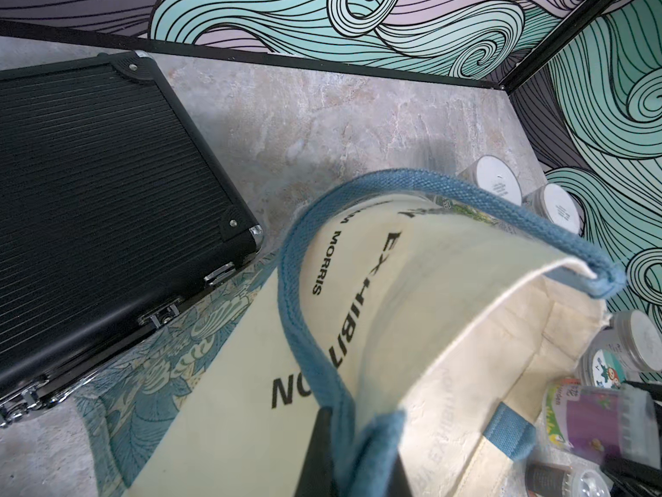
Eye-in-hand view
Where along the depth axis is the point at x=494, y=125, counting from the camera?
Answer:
approximately 0.609 meters
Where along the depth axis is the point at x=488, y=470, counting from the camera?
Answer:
approximately 0.219 meters
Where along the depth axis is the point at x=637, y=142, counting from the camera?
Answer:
approximately 0.535 meters
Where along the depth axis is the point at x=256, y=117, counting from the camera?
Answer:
approximately 0.387 meters
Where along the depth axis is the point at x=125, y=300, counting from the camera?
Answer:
approximately 0.221 meters
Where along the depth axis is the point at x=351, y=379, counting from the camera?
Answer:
approximately 0.099 meters
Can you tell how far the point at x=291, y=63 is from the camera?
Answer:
approximately 0.452 meters
